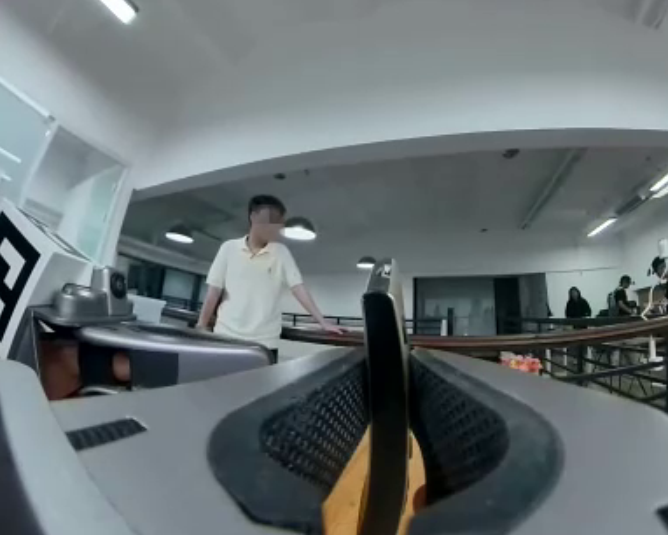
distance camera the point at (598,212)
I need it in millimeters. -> About 4002 millimeters
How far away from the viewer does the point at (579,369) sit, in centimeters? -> About 205.3 centimeters
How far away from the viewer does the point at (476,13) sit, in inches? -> About 58.3 inches
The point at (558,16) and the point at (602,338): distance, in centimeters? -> About 271.5 centimeters
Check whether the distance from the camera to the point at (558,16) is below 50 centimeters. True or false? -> False
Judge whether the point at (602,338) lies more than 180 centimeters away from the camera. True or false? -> False
